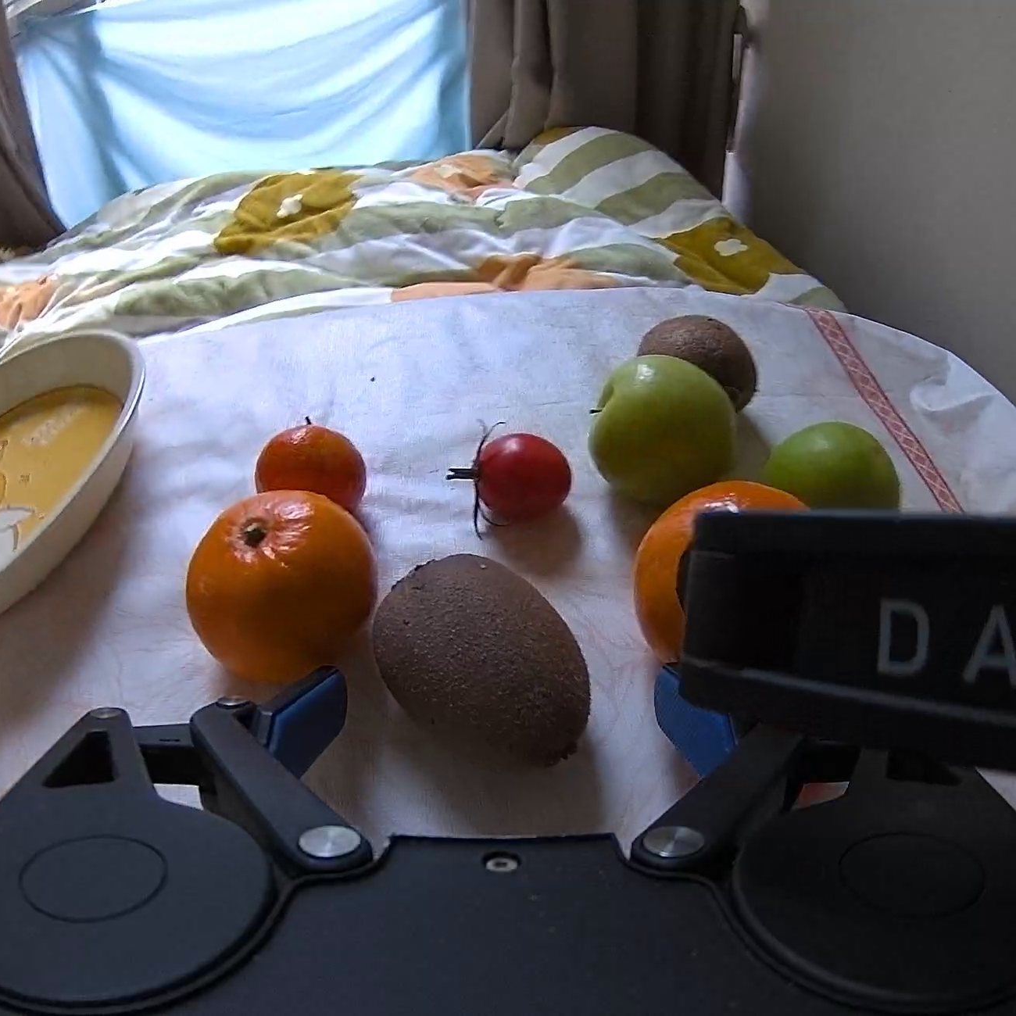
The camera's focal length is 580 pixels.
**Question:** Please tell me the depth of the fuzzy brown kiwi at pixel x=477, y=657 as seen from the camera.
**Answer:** 14.5 cm.

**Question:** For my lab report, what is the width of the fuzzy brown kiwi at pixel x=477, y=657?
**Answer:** 6.3 cm.

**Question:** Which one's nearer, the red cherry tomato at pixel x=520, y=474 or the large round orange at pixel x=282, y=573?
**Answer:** The large round orange.

